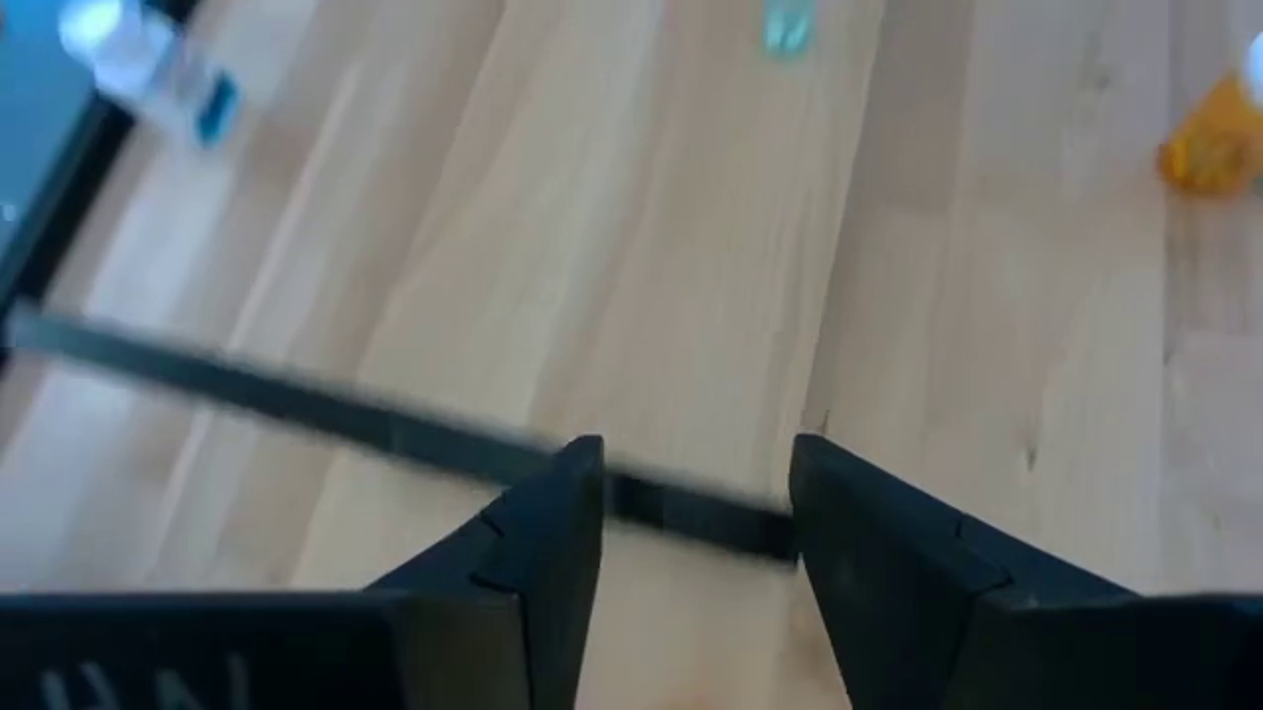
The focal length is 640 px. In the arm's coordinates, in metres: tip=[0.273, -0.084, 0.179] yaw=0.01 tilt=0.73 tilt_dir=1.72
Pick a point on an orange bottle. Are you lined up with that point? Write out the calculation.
Orange bottle: pixel (1212, 148)
Spot straight below the gripper: (698, 484)
Gap right in the picture ≈ 0.226 m
Gap up in the picture ≈ 0.167 m
Picture right, in the arm's axes = (cos(yaw), sin(yaw)) = (cos(0.01), sin(0.01)) = (1.000, 0.010)
Picture up, in the arm's axes = (-sin(yaw), cos(yaw)) = (-0.010, 1.000)
Move = gap right · picture right + gap up · picture up = 0.226 · (1.000, 0.010) + 0.167 · (-0.010, 1.000) = (0.224, 0.169) m
Goal = tip + move = (0.273, -0.084) + (0.224, 0.169) = (0.497, 0.085) m
Distance to move = √(0.224² + 0.169²) = 0.281 m
Lined up (within 0.02 m)? 0.281 ≥ 0.02, so no
